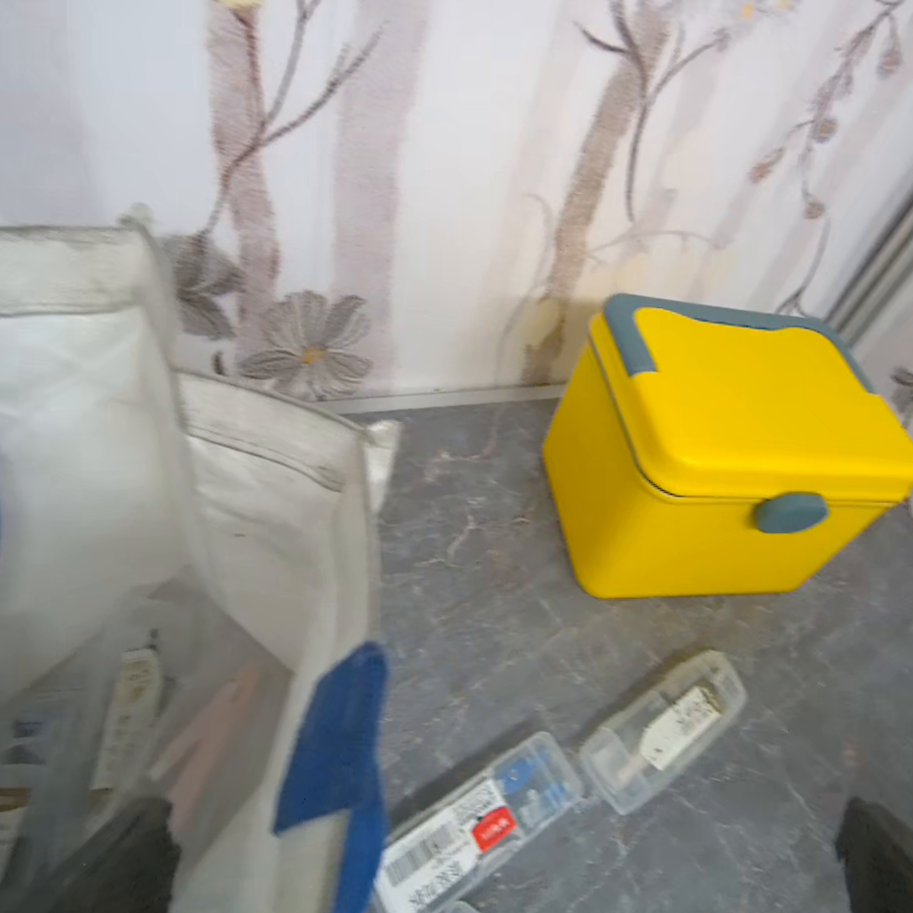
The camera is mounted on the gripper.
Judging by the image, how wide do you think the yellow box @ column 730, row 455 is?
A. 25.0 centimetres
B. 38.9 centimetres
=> A
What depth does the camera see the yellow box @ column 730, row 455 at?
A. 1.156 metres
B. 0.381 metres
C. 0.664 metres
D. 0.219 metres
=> B
